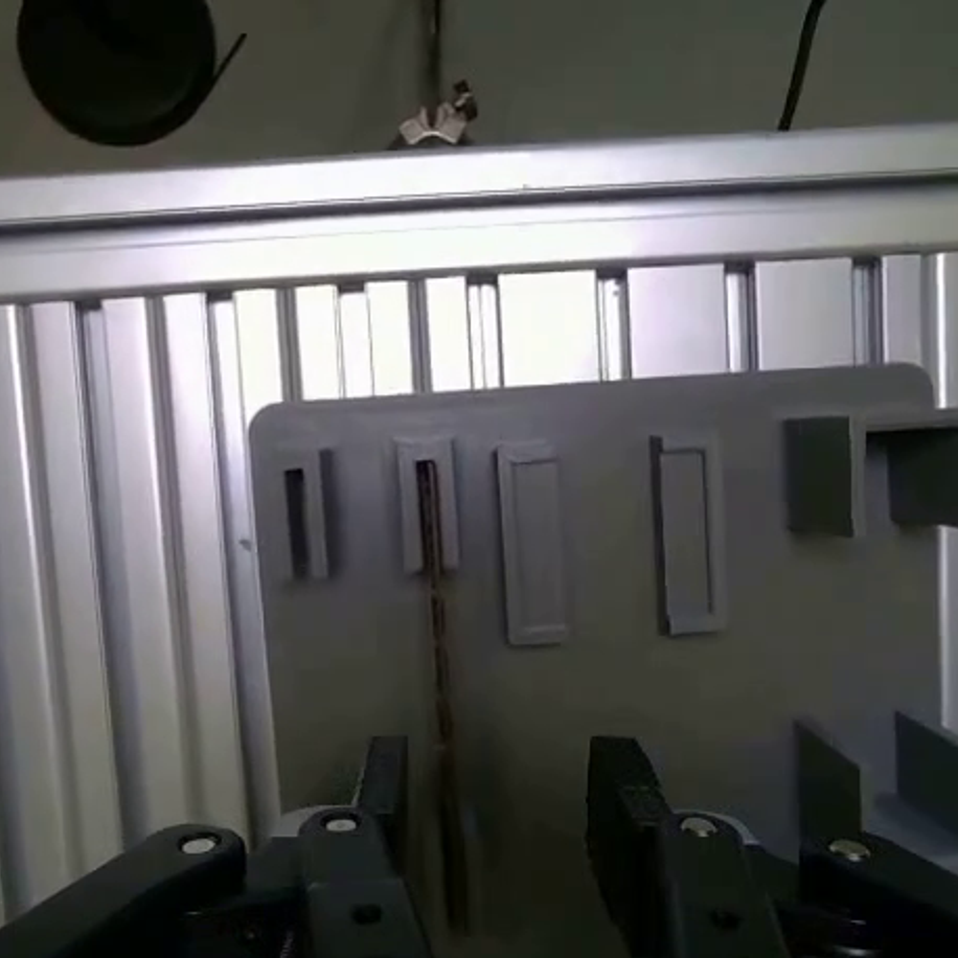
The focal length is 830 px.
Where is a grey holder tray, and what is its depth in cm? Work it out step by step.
Position in the image: (693, 559)
Opposite edges: (272, 702), (938, 658)
Apparent size = √((938 − 272)² + (702 − 658)²) = 667 px
True size ≈ 20.6 cm
Distance from the camera = focal length × true size / apparent size = 830 × 20.6 / 667 = 25.6 cm
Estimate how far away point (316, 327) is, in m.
0.250
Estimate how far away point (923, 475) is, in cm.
23.3
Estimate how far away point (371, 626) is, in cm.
24.8
